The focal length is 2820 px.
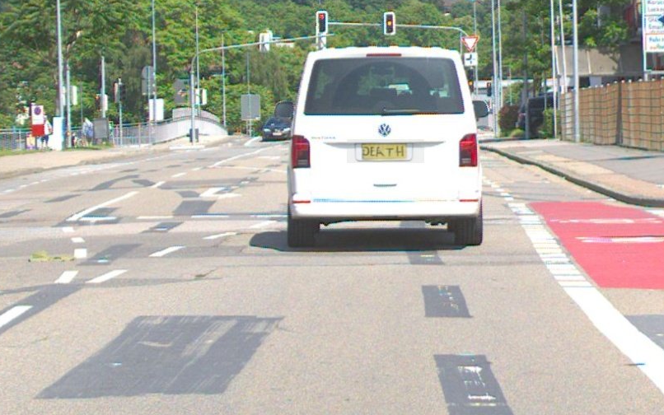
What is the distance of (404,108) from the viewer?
86.1ft

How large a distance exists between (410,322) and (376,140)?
7045mm

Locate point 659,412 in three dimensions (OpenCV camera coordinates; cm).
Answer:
(159, 99, 1367)

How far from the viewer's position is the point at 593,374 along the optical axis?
15.6 m

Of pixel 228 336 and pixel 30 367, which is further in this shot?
pixel 228 336

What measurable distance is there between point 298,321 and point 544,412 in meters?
5.83

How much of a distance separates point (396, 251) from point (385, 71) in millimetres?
2214

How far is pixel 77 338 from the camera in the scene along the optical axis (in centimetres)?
1811

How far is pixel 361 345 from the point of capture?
1746 cm

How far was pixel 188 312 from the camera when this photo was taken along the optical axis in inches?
798

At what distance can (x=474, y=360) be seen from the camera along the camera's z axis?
53.9 ft

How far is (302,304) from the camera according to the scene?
21.1m

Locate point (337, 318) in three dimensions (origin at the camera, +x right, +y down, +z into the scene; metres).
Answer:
(0.04, 0.77, 19.70)

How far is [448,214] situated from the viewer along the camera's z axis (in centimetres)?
2617

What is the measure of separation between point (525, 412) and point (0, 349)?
15.6 ft

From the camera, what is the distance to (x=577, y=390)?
14.7m

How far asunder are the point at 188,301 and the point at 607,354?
541 centimetres

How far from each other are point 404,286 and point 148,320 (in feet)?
13.2

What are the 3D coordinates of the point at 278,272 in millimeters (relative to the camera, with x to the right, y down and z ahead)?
(-471, 568, 24768)
